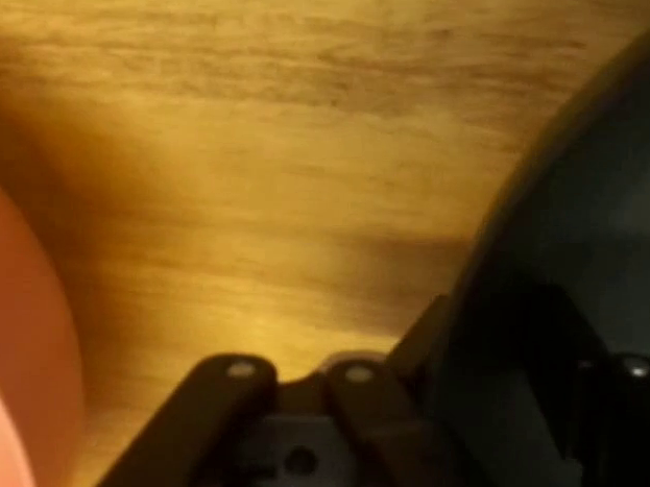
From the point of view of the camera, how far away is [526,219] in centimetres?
14.9

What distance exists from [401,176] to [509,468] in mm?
93

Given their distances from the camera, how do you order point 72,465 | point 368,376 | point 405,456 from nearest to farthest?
1. point 405,456
2. point 368,376
3. point 72,465

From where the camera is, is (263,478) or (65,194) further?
(65,194)

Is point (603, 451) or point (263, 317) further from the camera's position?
point (263, 317)

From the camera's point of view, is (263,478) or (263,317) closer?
(263,478)

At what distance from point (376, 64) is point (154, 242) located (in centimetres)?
7.3

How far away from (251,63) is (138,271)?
6.5 centimetres

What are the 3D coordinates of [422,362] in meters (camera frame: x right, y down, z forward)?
(0.017, 0.021, 0.133)

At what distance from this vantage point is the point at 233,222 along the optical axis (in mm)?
188

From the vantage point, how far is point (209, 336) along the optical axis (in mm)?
206

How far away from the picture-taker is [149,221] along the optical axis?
0.632ft

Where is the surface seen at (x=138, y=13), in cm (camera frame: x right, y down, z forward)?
(-4.1, -5.0, 16.9)

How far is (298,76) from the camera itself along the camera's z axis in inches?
6.65

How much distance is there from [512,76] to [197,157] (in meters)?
0.07

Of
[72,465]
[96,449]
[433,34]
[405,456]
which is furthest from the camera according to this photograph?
[96,449]

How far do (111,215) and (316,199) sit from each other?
53 mm

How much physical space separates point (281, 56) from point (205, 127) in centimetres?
2.5

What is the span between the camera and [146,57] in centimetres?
17.3

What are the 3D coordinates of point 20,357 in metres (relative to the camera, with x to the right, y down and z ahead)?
(-0.060, 0.022, 0.152)

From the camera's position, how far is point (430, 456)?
0.10 meters

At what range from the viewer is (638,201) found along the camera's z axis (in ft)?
0.51

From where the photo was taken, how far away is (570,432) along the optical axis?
0.13 meters
